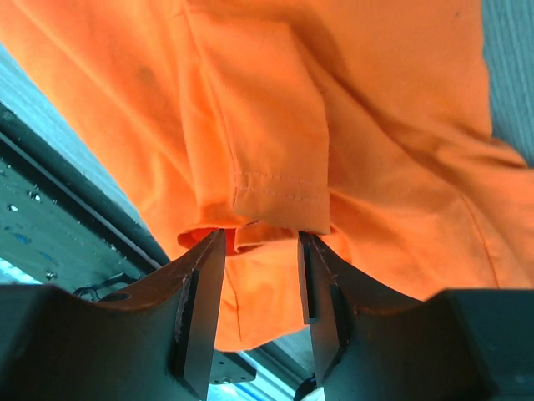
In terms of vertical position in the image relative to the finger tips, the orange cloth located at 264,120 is further up.
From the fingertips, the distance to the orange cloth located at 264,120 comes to 0.05m.
